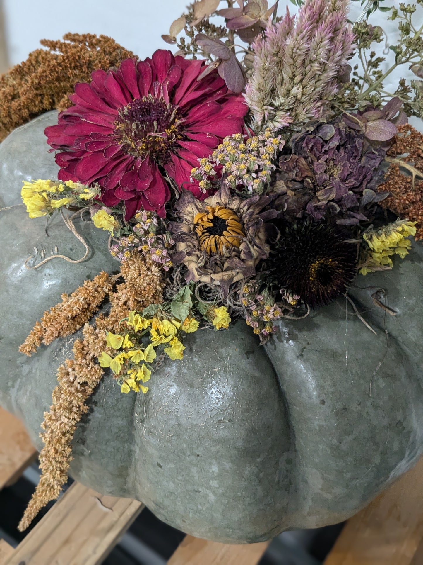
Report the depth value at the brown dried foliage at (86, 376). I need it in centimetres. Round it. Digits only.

33

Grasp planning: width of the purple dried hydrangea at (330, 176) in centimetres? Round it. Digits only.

5

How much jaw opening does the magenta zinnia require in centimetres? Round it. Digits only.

9

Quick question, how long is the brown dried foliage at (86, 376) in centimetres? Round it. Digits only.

15

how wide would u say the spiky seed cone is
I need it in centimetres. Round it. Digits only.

4

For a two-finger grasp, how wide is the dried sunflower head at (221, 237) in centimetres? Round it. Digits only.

5

